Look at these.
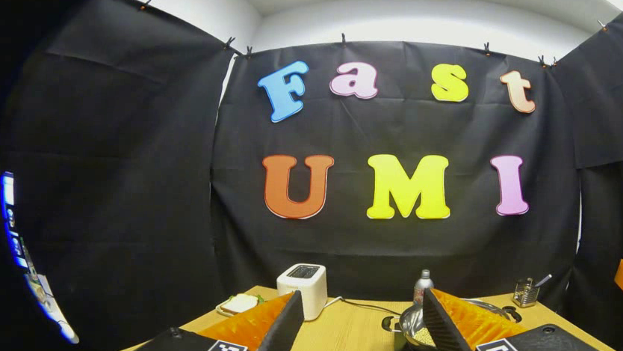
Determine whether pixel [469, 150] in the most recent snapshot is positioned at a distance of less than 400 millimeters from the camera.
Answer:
No.
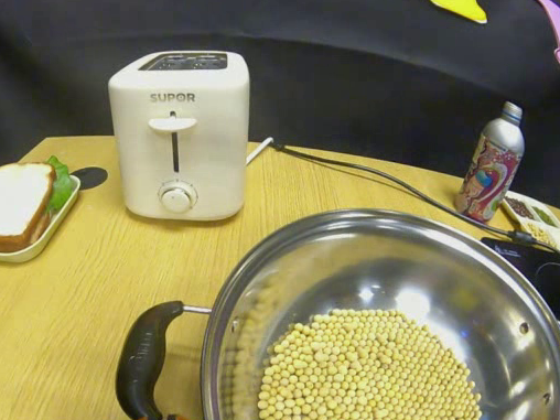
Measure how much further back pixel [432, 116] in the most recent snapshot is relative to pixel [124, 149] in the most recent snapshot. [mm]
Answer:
335 millimeters.
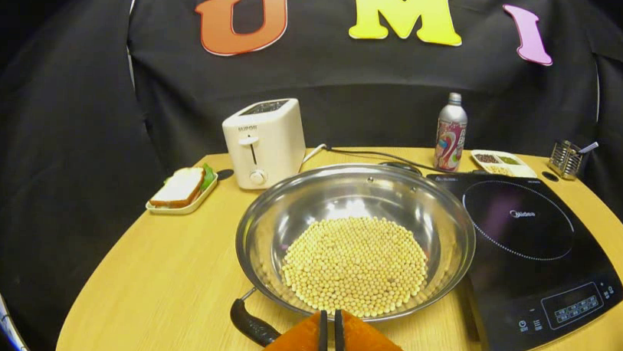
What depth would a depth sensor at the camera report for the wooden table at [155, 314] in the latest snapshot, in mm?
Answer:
215 millimeters.
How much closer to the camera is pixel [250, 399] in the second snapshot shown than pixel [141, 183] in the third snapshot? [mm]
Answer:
508 millimeters.
